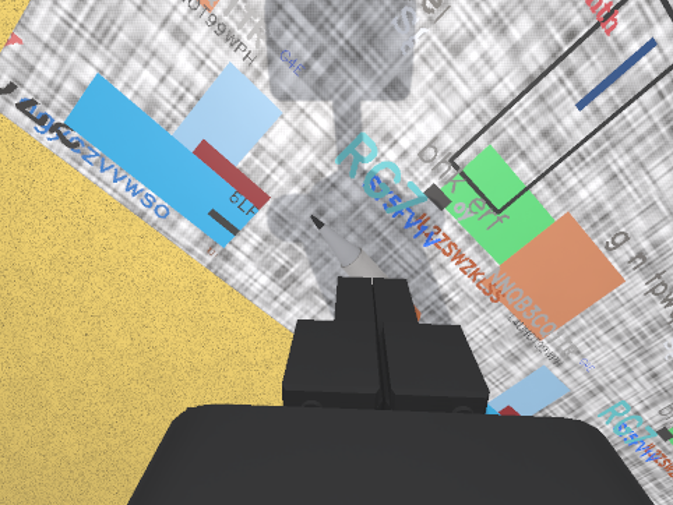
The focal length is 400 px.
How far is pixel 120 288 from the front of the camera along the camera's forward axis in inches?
39.47

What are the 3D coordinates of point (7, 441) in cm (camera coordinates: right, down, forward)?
(-98.4, 56.7, 122.3)

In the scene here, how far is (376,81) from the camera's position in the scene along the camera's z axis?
23.5cm

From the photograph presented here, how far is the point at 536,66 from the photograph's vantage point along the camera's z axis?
232 millimetres

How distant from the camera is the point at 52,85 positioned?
235 millimetres

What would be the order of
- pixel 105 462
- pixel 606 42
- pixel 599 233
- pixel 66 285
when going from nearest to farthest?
pixel 606 42 → pixel 599 233 → pixel 66 285 → pixel 105 462

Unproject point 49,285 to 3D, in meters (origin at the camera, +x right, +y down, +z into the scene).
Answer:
(-0.703, 0.080, 0.998)

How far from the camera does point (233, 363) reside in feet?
3.63

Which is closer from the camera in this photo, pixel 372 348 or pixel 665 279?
pixel 372 348

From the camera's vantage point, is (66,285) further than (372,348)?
Yes

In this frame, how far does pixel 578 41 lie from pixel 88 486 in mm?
1677

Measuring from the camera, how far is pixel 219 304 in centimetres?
102.6

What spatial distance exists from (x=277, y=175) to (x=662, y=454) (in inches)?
16.90

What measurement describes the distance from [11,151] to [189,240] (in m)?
0.85

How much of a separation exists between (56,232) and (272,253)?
89.2cm

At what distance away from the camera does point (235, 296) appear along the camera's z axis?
1.02 meters

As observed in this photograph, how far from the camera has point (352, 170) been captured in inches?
10.12
